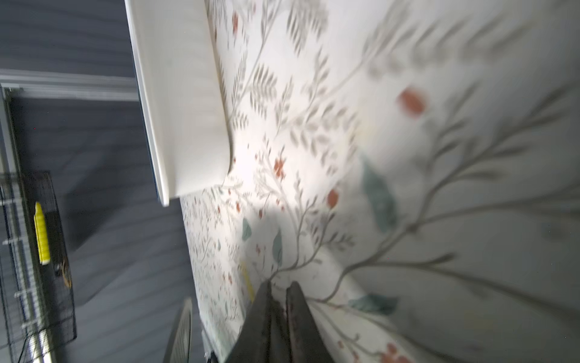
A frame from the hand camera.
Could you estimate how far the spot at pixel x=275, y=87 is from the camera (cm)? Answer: 12.6
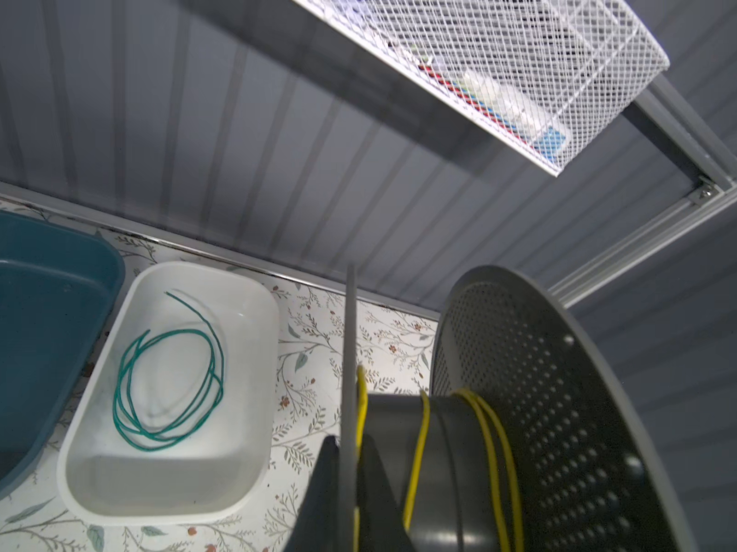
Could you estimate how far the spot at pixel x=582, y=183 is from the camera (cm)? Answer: 51.1
